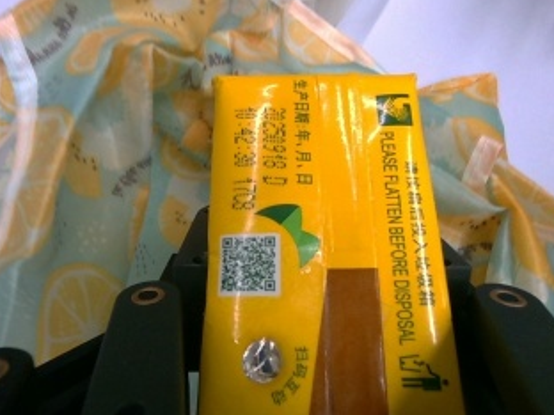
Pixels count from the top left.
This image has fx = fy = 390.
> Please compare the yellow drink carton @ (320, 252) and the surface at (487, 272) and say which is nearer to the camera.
The yellow drink carton @ (320, 252).
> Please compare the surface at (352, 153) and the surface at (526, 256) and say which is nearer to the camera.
The surface at (352, 153).
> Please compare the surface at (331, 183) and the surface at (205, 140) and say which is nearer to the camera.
The surface at (331, 183).
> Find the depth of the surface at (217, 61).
6.5 inches.
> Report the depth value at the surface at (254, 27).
6.8 inches.
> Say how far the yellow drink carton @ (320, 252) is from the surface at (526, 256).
3.3 inches.
